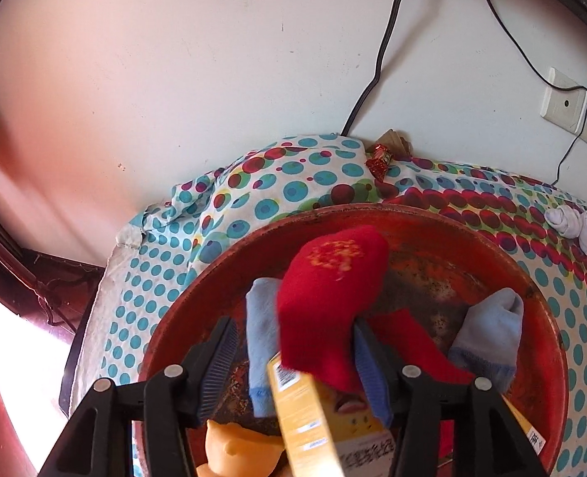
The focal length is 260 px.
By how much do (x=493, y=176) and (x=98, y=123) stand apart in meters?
0.68

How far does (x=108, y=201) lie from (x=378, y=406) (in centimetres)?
70.3

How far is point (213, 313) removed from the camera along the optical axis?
194 millimetres

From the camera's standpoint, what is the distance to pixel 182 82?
290 millimetres

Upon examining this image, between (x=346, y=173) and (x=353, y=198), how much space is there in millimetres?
34

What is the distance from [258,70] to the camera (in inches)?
10.72

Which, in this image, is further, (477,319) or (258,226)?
(258,226)

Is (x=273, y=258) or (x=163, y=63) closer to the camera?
(x=273, y=258)

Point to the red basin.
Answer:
(546, 340)

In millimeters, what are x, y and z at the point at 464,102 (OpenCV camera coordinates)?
(219, -180, 240)

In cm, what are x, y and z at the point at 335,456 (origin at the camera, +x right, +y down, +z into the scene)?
(2.0, 9.9, 8.4)

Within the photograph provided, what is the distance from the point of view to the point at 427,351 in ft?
0.40

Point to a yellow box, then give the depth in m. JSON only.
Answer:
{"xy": [312, 435], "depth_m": 0.096}

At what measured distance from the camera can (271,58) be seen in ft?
0.84

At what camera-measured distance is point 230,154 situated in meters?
0.39

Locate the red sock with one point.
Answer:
(328, 298)

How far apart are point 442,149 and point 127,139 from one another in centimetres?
52.8

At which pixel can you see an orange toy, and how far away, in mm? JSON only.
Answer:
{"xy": [233, 464], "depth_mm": 93}

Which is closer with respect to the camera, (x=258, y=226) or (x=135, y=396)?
(x=135, y=396)

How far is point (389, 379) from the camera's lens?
6.9cm

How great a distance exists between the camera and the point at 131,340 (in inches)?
13.28
